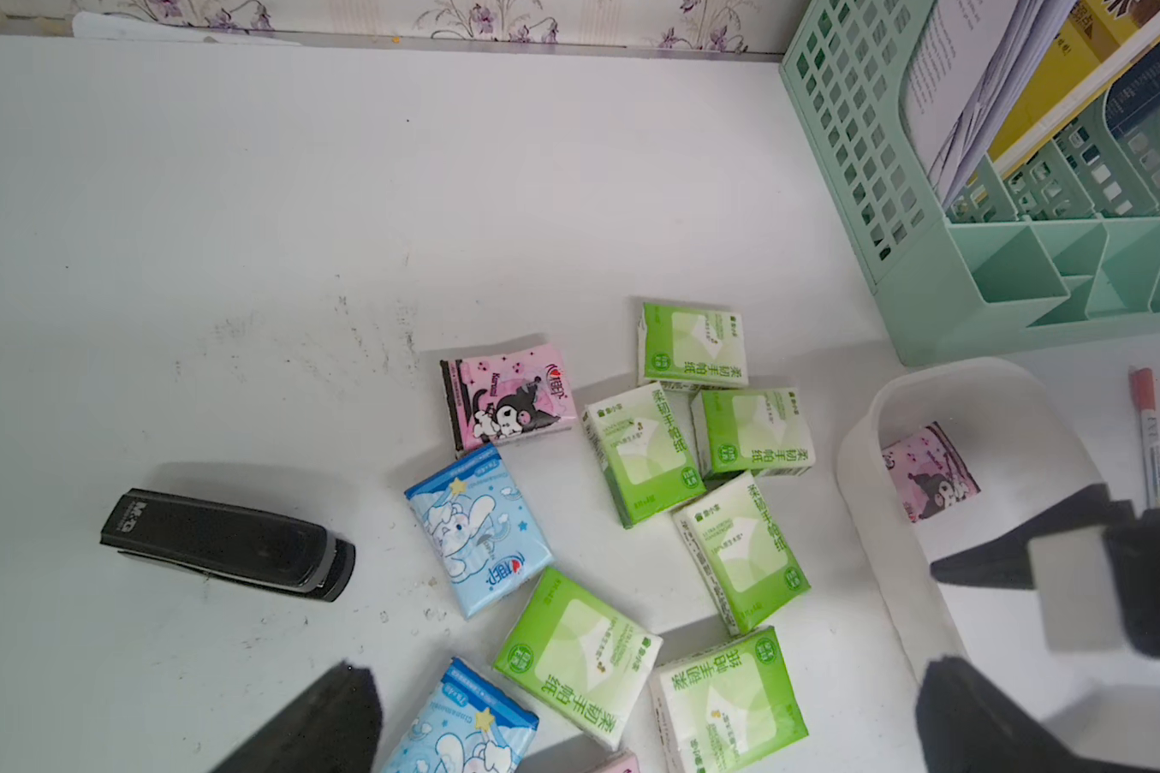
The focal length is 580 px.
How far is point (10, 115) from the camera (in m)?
0.375
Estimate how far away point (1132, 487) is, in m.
0.474
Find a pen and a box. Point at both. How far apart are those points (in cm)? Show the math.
Pen: pixel (1145, 399), depth ≈ 51.2 cm
Box: pixel (631, 427), depth ≈ 35.9 cm
Gap in the image plane ≈ 45.1 cm
Depth gap = 51.2 - 35.9 = 15.3 cm
Straight-line distance = √(gap in the image plane² + depth gap²) = √(45.1² + 15.3²) = 47.6 cm
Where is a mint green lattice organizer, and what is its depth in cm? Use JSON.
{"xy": [1082, 249], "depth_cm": 47.6}
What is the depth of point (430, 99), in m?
0.465
